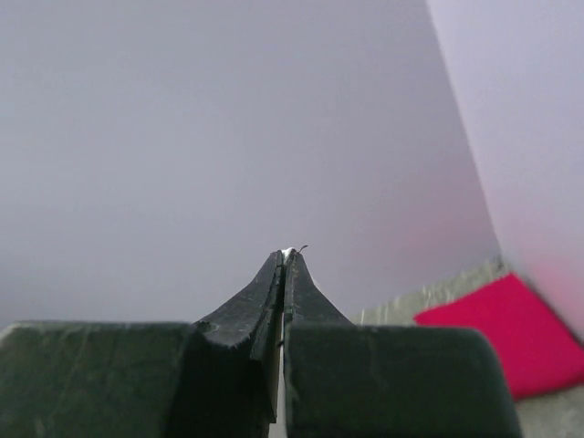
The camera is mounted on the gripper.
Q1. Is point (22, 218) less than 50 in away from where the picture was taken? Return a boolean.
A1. True

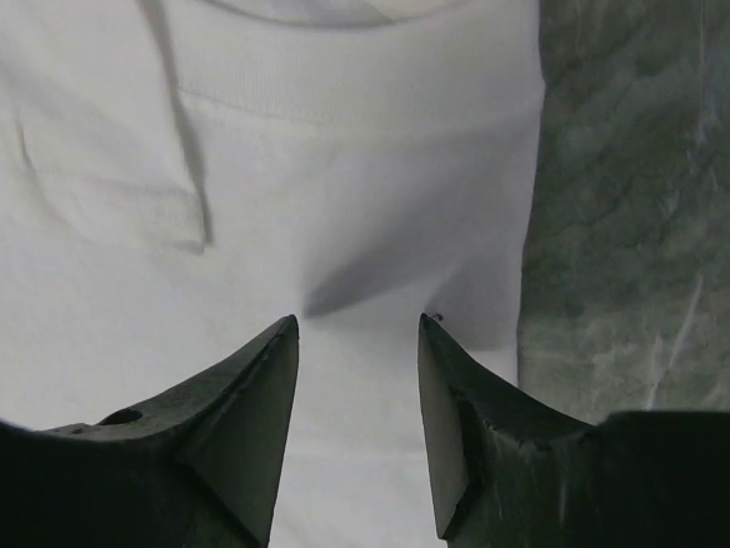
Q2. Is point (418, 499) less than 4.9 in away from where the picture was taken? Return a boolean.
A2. False

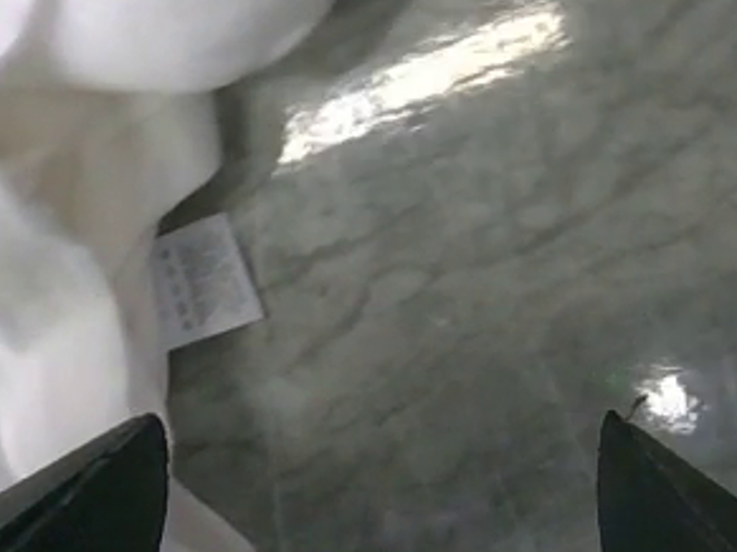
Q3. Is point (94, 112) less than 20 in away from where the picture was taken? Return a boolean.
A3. True

